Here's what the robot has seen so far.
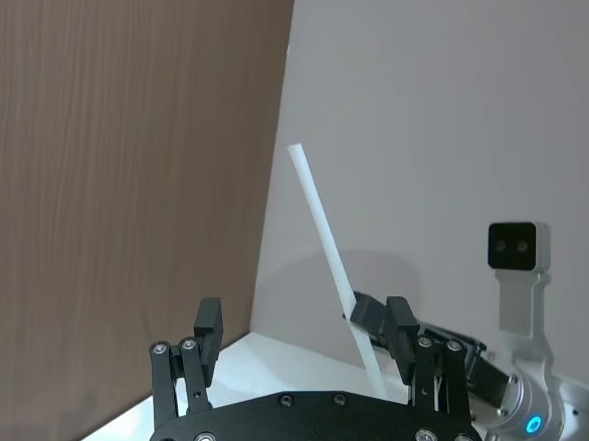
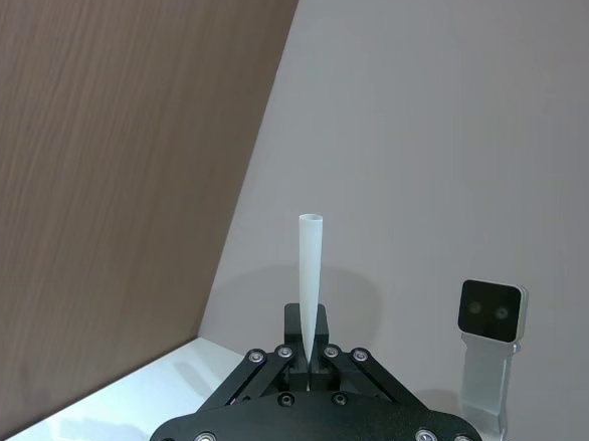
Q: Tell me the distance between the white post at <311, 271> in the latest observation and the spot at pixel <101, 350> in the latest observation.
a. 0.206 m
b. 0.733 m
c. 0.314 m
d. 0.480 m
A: d
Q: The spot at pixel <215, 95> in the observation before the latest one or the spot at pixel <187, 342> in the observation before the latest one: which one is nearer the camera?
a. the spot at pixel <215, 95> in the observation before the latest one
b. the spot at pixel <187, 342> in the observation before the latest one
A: b
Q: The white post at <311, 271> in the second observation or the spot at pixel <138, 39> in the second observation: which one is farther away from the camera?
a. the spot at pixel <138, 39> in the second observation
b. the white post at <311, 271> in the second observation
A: a
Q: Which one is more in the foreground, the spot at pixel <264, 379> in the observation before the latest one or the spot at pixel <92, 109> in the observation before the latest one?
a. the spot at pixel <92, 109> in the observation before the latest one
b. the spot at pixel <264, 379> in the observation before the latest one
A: a
